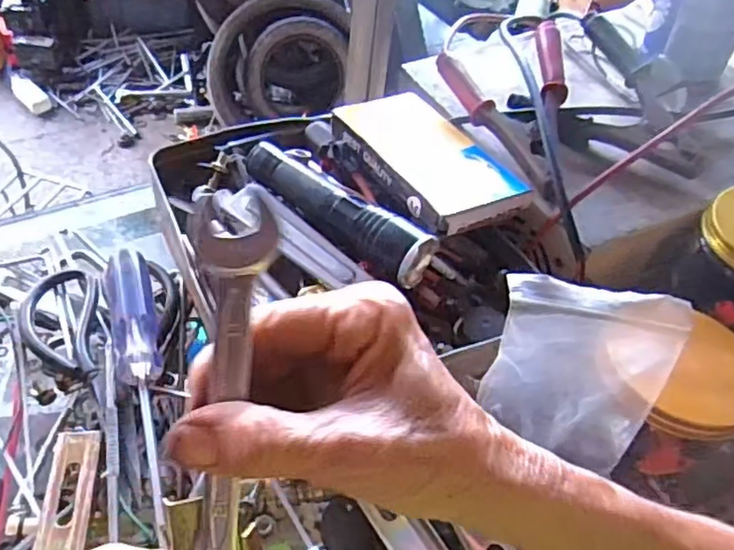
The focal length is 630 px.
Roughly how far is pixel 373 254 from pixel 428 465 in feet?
0.631

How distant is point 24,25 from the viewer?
229.8 cm

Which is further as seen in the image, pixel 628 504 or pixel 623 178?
pixel 623 178

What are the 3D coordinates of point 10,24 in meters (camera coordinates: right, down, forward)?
(-1.377, -0.963, 2.281)

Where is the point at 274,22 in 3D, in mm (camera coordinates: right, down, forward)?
(-324, -856, 2115)

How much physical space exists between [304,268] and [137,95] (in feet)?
7.197

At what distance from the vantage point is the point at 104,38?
2403 mm

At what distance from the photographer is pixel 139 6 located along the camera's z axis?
2427 millimetres

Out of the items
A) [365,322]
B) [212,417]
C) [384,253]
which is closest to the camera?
[212,417]

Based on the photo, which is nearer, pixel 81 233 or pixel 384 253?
pixel 384 253

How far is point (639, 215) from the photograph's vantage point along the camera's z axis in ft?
1.429

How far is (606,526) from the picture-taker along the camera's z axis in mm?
233

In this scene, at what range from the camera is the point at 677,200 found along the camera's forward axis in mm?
451

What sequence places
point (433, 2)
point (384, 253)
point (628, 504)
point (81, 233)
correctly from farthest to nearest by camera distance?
point (433, 2), point (81, 233), point (384, 253), point (628, 504)

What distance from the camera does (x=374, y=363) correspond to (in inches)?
8.38

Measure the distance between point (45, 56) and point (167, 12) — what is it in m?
0.514

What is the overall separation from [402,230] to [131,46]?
7.953ft

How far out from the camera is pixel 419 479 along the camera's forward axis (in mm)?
201

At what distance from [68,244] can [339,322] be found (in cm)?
32.4

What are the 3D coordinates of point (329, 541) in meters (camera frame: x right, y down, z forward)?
(-0.021, 0.141, 0.328)

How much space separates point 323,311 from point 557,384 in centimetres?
16.7

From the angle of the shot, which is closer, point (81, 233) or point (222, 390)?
point (222, 390)

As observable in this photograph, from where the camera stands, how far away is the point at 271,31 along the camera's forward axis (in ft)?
7.000
